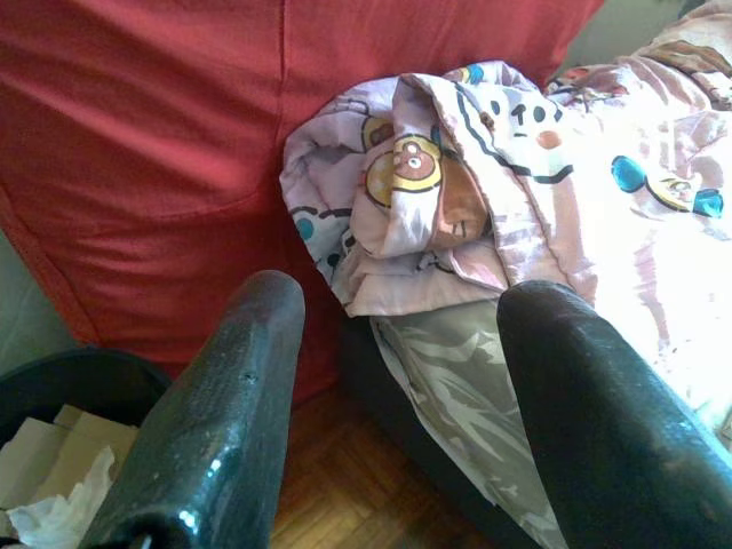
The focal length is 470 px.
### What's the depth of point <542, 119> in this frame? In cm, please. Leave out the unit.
51.8

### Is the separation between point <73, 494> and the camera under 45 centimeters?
Nope

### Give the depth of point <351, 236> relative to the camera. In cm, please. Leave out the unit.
52.9

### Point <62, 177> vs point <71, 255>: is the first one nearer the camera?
Yep

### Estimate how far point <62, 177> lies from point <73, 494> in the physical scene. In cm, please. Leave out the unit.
43.3

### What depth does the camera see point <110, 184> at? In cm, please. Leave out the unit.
42.2

